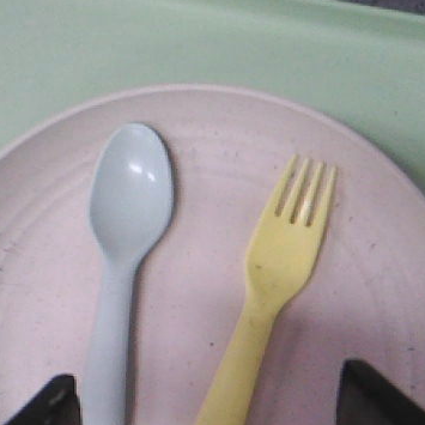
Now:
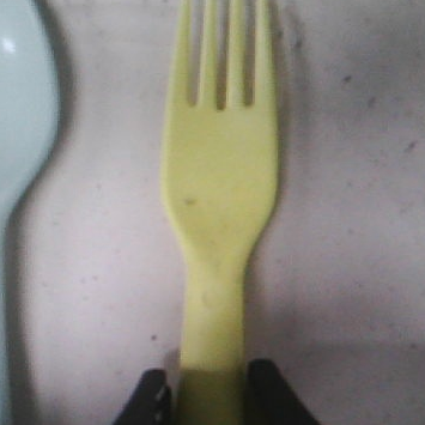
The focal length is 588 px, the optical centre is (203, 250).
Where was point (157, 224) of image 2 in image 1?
[220, 278]
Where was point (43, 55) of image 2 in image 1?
[166, 179]
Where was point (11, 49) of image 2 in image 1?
[152, 178]
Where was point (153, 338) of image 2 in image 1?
[211, 344]
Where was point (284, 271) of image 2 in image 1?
[293, 311]
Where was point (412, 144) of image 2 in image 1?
[373, 245]
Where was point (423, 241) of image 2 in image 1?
[377, 302]
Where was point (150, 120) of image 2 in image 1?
[221, 218]
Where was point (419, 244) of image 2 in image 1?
[375, 304]
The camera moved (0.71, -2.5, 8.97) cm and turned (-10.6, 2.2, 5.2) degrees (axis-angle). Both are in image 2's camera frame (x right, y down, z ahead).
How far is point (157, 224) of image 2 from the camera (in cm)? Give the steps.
Match in image 1: (220, 278)
Lens distortion: small
Corrected for the turn = (220, 278) rotated by (10.6, -2.2, -5.2) degrees = (195, 168)
Parallax in y = 168 - 224 = -56 px
Pixels from centre = 168 - 250 = -82 px
Depth = (focal length * move down - pixels from centre * move ahead) / parallax = (588 * (-2.5) - (-82) * 8.97) / (-56) = (-1470 - (-735.54)) / (-56) = -734.46 / (-56) = 13.1 cm
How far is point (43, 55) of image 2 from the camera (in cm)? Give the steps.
Match in image 1: (166, 179)
Lens distortion: small
Corrected for the turn = (166, 179) rotated by (10.6, -2.2, -5.2) degrees = (130, 69)
Parallax in x = 130 - 43 = 87 px
Pixels from centre = 130 - 203 = -73 px
Depth = (focal length * move right - pixels from centre * move ahead) / parallax = (588 * 0.71 - (-73) * 8.97) / 87 = (417.48 - (-654.81)) / 87 = 1072.29 / 87 = 12.3 cm
